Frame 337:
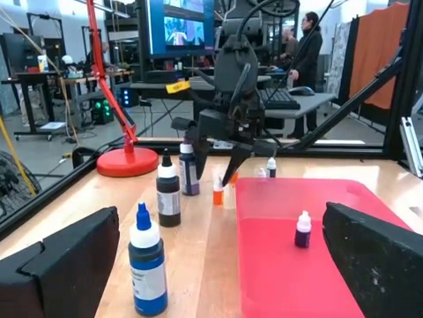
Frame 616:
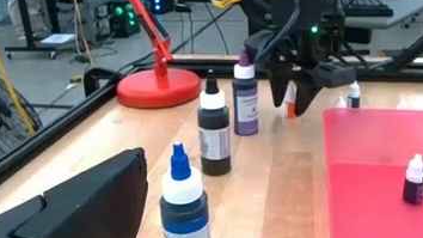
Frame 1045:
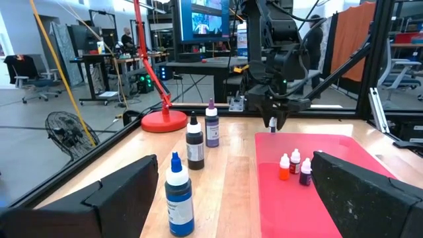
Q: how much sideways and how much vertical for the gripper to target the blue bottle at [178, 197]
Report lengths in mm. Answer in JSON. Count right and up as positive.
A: {"right_mm": -54, "up_mm": -128}
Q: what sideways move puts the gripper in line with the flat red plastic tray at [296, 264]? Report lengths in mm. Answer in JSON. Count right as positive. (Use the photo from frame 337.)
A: {"right_mm": 120}
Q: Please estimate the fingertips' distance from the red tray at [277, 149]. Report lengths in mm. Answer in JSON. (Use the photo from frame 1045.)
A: {"answer_mm": 444}
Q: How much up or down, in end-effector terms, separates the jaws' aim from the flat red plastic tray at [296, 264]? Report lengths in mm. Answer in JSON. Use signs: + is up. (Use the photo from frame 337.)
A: {"up_mm": -191}
